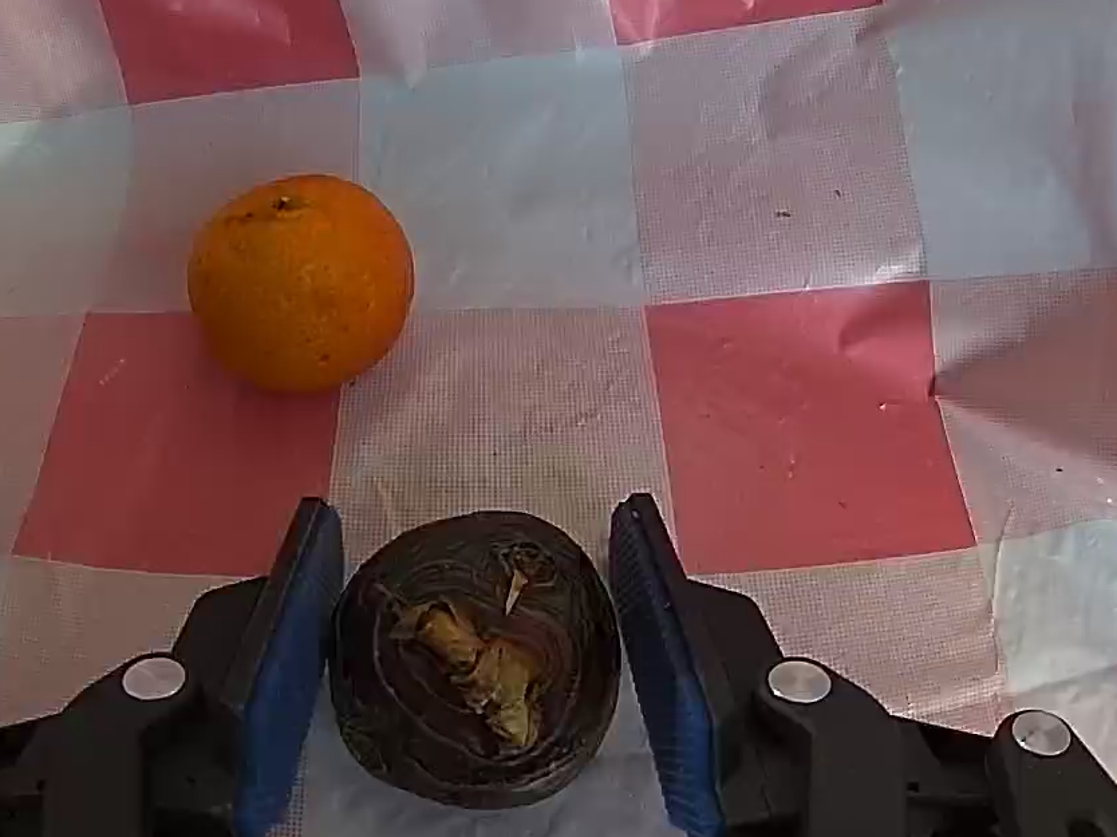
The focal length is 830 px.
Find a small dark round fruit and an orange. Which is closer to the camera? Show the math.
Small dark round fruit: at (477, 664), depth ≈ 9.3 cm
Orange: at (303, 283), depth ≈ 12.8 cm
Compare the depths: 9.3 < 12.8
Answer: small dark round fruit
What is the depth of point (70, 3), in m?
0.159
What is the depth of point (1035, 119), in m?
0.117
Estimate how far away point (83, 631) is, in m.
0.118
